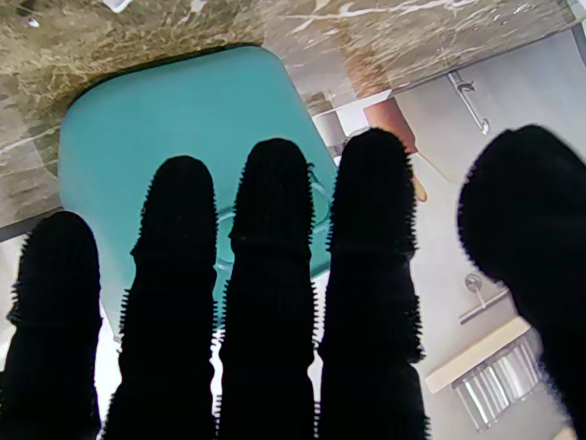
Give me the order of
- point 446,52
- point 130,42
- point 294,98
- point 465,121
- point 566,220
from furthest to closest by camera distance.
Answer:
point 465,121 → point 446,52 → point 294,98 → point 130,42 → point 566,220

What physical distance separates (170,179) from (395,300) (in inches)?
2.29

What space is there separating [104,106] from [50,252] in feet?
0.522

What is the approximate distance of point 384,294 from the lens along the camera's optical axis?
100 millimetres

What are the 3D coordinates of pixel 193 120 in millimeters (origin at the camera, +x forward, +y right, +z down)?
(247, -55, -55)

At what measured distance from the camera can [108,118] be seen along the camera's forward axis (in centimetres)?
23.5

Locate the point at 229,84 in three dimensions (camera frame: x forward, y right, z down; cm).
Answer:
(26.4, -3.8, -7.9)

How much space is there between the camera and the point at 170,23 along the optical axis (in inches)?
8.66

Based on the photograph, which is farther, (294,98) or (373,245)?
(294,98)

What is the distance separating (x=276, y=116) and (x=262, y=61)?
0.130ft

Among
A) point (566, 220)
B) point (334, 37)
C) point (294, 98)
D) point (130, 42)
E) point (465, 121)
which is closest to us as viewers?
point (566, 220)

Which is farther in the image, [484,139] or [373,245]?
[484,139]

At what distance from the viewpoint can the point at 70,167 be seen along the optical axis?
263 mm

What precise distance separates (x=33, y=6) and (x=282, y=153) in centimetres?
12.8

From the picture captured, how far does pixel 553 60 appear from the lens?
937 mm

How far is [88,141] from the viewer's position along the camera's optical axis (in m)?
0.237

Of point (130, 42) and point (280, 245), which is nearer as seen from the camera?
point (280, 245)

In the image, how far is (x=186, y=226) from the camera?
0.100m

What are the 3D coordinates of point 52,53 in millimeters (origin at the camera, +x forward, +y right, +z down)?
(198, -109, -75)

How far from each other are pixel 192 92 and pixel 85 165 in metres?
0.072

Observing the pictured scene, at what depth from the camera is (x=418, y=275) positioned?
0.718 meters

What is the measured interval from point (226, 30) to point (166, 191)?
18.3cm

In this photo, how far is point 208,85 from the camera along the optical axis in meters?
0.258
